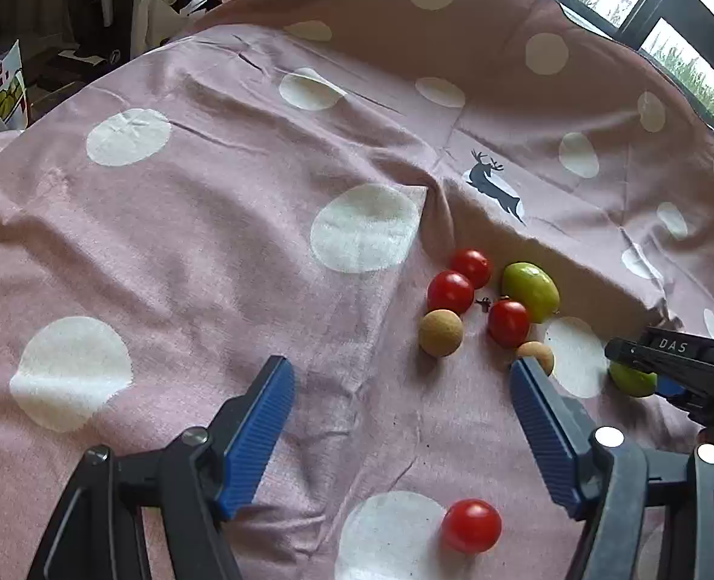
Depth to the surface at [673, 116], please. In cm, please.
38 cm
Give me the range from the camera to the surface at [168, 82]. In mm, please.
259 mm
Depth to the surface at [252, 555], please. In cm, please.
10 cm
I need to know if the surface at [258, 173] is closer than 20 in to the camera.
yes
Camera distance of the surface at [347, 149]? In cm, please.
27 cm
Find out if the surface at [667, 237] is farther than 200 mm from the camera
yes
